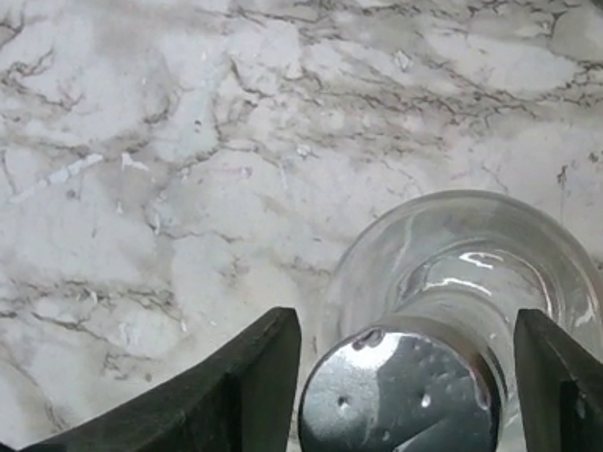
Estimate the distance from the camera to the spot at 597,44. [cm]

From the lens, the spot at 597,44 is about 31.1 cm away.

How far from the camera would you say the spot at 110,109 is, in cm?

The camera's distance to the spot at 110,109 comes out to 40.0 cm.

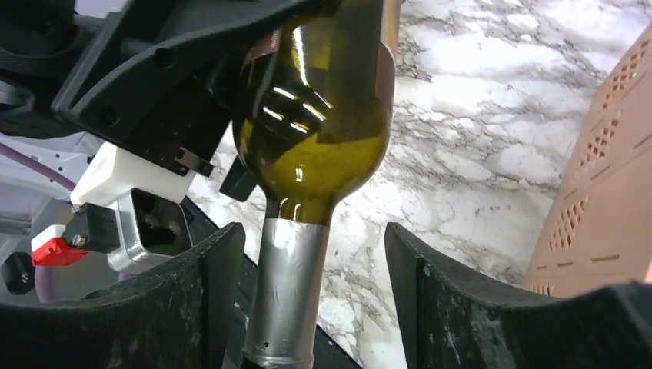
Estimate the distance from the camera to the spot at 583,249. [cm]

From the lens, the spot at 583,249 is about 23.2 cm away.

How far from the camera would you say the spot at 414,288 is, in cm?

The camera's distance to the spot at 414,288 comes out to 10.1 cm.

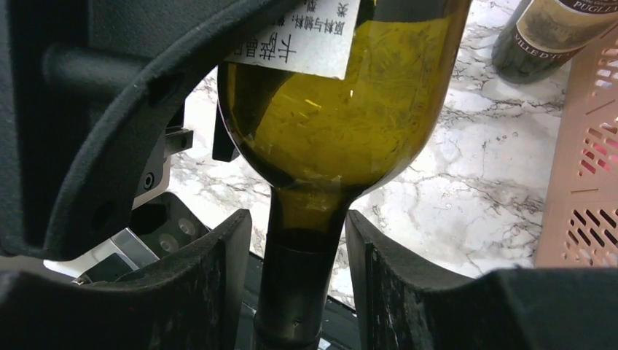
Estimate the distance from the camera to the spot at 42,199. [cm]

From the lens, the spot at 42,199 is about 6.3 cm away.

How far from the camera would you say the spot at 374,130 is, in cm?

The camera's distance to the spot at 374,130 comes out to 8.9 cm.

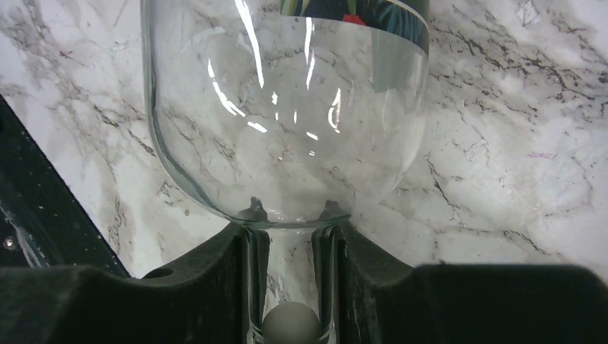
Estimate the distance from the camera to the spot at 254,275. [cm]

From the lens, the spot at 254,275 is about 12.1 cm away.

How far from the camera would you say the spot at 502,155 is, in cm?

The camera's distance to the spot at 502,155 comes out to 14.6 cm.

